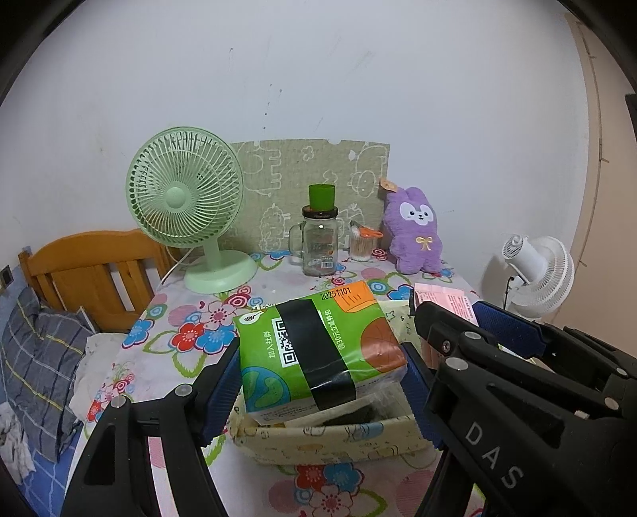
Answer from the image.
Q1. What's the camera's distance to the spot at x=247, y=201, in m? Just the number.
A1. 0.565

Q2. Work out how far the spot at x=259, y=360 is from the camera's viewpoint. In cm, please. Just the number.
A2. 9.8

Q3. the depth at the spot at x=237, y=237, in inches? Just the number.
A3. 23.9

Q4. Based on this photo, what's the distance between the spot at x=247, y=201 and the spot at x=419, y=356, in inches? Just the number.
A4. 22.3

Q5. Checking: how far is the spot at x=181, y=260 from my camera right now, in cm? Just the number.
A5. 57.2

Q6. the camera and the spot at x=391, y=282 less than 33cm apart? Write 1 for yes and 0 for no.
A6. 0

